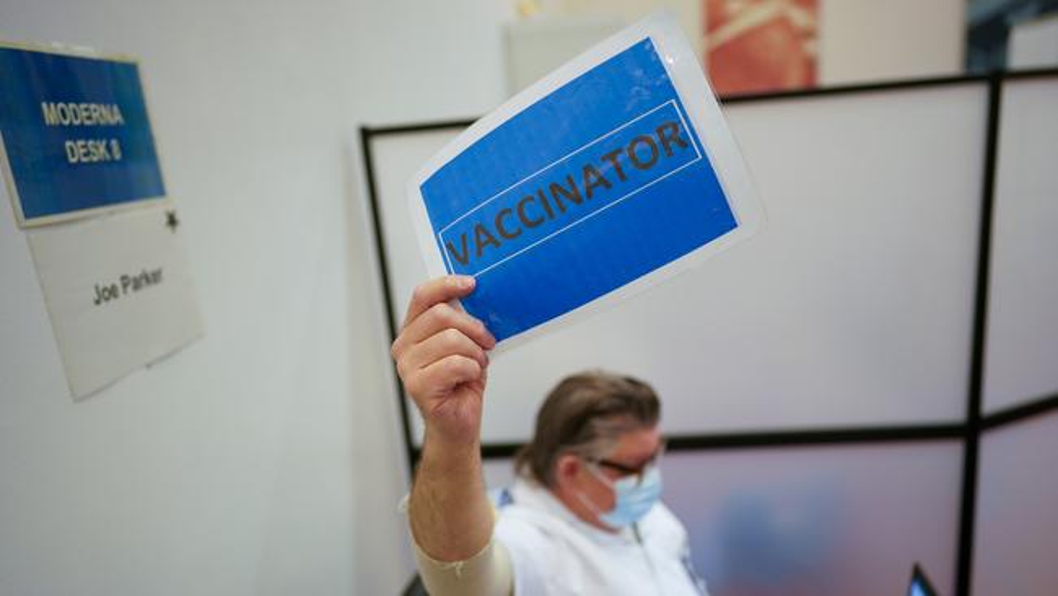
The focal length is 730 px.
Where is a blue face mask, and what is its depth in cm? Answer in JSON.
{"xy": [630, 497], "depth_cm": 111.3}
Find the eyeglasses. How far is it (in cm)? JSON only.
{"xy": [632, 468], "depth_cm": 111.2}
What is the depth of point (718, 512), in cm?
137.7
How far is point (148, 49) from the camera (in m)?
0.798
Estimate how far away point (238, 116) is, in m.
0.936
